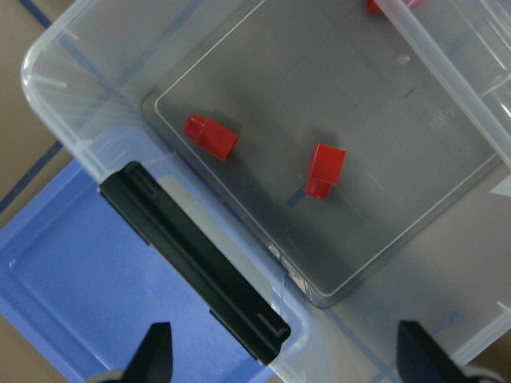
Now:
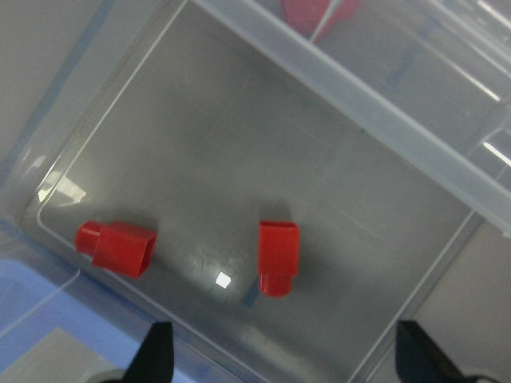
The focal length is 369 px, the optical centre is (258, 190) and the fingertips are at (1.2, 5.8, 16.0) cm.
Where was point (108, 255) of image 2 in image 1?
[208, 140]
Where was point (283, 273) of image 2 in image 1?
[327, 180]
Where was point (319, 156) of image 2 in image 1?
[369, 107]
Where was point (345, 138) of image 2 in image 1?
[392, 98]
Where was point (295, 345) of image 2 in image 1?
[318, 241]
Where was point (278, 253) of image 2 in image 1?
[327, 165]
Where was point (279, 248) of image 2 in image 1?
[329, 162]
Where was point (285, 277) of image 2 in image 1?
[327, 184]
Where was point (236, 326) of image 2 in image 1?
[279, 218]
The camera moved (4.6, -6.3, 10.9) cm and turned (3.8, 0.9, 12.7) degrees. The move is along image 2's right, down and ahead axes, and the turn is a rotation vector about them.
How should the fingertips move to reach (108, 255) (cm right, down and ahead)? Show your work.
In image 1: (208, 140)
Lens distortion: small
With the camera's turn undone = (208, 140) rotated by (-3.8, -0.9, -12.7) degrees = (195, 177)
Disparity in x = 195 - 108 = 87 px
Pixels from centre = 195 - 258 = -63 px
Depth = (focal length * move right - pixels from centre * move ahead) / disparity = (369 * 4.6 - (-63) * 10.9) / 87 = (1697.4 - (-686.7)) / 87 = 2384.1 / 87 = 27.4 cm
Right of the camera = (x - centre x) * depth / focal length = (108 - 258) * 27.4 / 369 = -11.1 cm
Down from the camera = (y - centre y) * depth / focal length = (255 - 190) * 27.4 / 369 = 4.8 cm
Offset = (right, down, depth) - fingertips = (-11.1, 4.8, 27.4) - (1.2, 5.8, 16.0) = (-12.3, -1.0, 11.4) cm
Would closing now pinch that exact spot? no
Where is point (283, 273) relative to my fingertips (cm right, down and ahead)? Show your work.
In image 1: (327, 180)
Lens distortion: small
With the camera's turn undone = (327, 180) rotated by (-3.8, -0.9, -12.7) degrees = (320, 190)
Disparity in y = 190 - 273 = -83 px
Pixels from centre = 190 - 190 = 0 px
Depth = (focal length * move down - pixels from centre * move ahead) / disparity = (369 * (-6.3) - 0 * 10.9) / (-83) = (-2324.7 - 0) / (-83) = -2324.7 / (-83) = 28.0 cm
Right of the camera = (x - centre x) * depth / focal length = (283 - 258) * 28.0 / 369 = 1.9 cm
Down from the camera = (y - centre y) * depth / focal length = (273 - 190) * 28.0 / 369 = 6.3 cm
Offset = (right, down, depth) - fingertips = (1.9, 6.3, 28.0) - (1.2, 5.8, 16.0) = (0.7, 0.5, 12.0) cm
Would closing now pinch that exact spot? no
